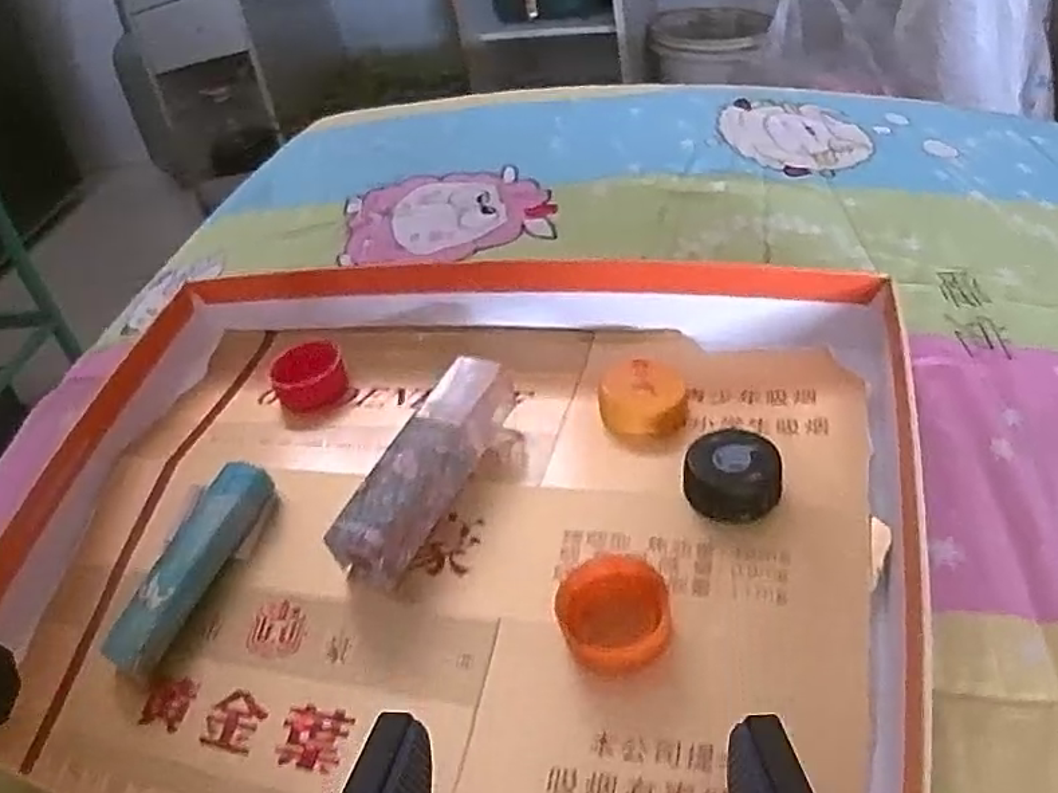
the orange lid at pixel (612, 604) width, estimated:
29mm
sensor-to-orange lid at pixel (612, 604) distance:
219mm
